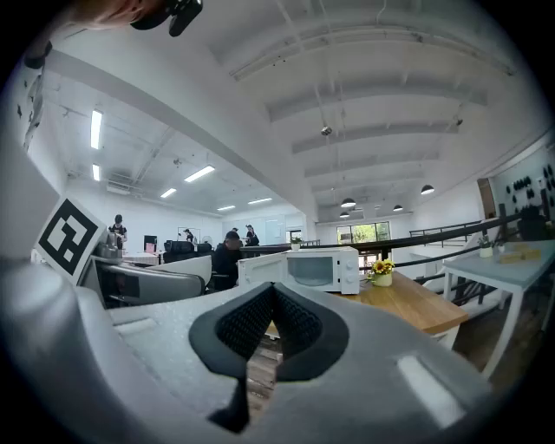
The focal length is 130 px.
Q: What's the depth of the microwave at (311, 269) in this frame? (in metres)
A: 0.971 metres
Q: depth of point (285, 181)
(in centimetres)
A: 305.6 centimetres
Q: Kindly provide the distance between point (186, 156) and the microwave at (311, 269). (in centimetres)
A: 414.4 centimetres
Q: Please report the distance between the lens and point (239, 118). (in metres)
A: 1.595 metres
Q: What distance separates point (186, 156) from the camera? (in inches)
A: 121.0 inches
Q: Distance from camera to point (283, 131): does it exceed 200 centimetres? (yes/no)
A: yes
